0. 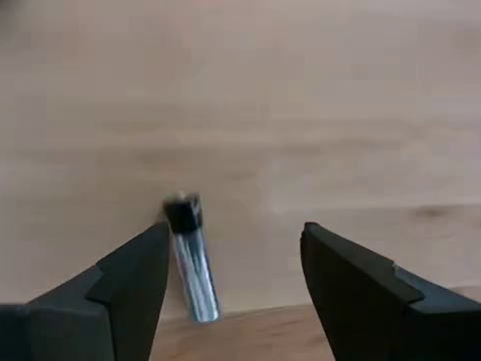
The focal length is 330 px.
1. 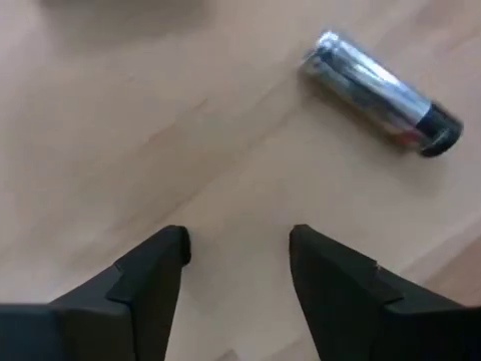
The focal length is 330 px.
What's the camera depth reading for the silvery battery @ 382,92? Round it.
It's roughly 9 centimeters from the lens.
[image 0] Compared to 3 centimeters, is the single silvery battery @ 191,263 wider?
No
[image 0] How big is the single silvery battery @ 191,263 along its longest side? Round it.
That's around 6 centimeters.
